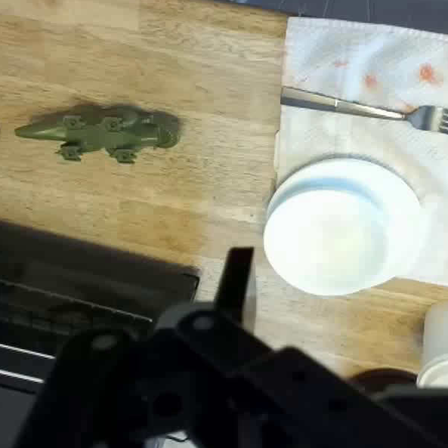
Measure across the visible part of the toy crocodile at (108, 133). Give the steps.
True size: about 16.9 cm
Edge pixels: (16, 130), (178, 136)
Apparent size = sqrt((178 - 16)^2 + (136 - 130)^2) = 162 px
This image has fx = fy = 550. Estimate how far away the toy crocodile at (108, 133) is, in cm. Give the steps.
Depth = focal length * true size / apparent size = 550 * 16.9 / 162 = 57.4 cm
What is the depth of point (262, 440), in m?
0.098
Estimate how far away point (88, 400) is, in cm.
9.1
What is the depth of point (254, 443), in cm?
9.8
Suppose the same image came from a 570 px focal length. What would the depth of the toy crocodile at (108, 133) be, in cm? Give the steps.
Depth = focal length * true size / apparent size = 570 * 16.9 / 162 = 59.5 cm
